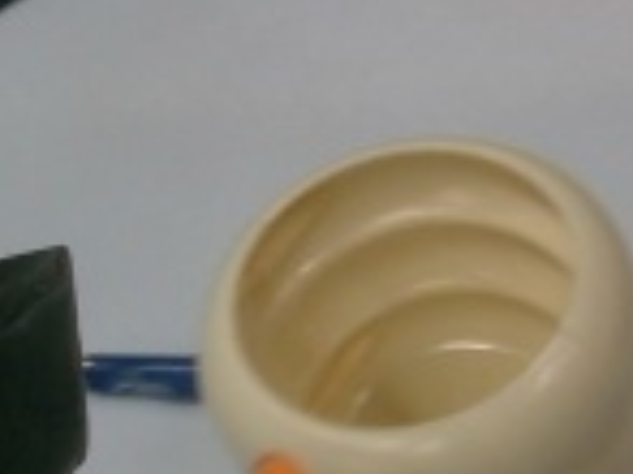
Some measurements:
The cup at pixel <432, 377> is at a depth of 28.8 cm.
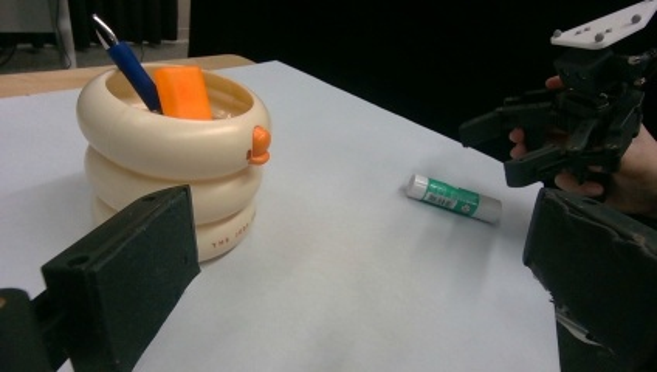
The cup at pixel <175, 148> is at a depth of 15.9 cm.
